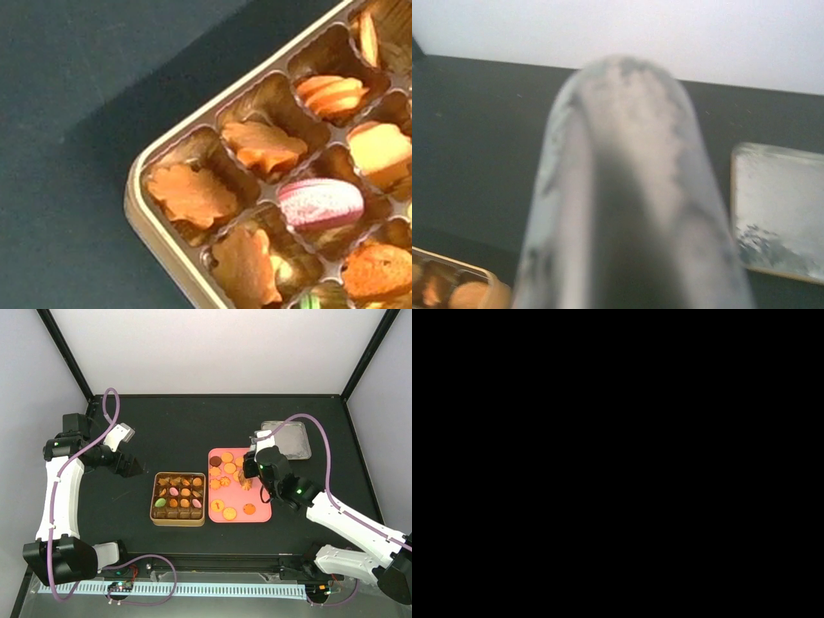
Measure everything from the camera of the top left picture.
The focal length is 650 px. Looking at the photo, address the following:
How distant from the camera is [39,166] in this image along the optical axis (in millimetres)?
323

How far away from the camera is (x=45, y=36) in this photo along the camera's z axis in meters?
0.336

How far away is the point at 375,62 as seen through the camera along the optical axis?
1.065 feet

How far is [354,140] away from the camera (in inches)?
12.14

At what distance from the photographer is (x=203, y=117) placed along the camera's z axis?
0.938 ft

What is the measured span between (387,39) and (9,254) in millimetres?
220

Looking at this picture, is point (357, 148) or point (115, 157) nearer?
point (357, 148)

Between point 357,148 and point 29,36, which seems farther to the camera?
point 29,36

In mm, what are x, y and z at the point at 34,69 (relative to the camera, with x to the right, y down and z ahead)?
(-88, -44, 332)

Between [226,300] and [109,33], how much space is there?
155 mm

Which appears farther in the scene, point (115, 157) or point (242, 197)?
point (115, 157)

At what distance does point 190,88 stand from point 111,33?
0.051m

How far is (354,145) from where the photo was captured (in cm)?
30.8

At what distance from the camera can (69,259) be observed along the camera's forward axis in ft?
1.041

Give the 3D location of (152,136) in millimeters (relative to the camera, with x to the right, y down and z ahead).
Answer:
(-27, -10, 335)

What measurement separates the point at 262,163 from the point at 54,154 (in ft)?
0.340

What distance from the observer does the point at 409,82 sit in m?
0.337

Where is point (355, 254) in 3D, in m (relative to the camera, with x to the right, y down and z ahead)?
(0.069, 0.045, 0.301)

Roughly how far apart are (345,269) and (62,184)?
5.56 inches

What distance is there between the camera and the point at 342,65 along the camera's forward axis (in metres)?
0.321

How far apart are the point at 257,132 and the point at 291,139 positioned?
1.7cm
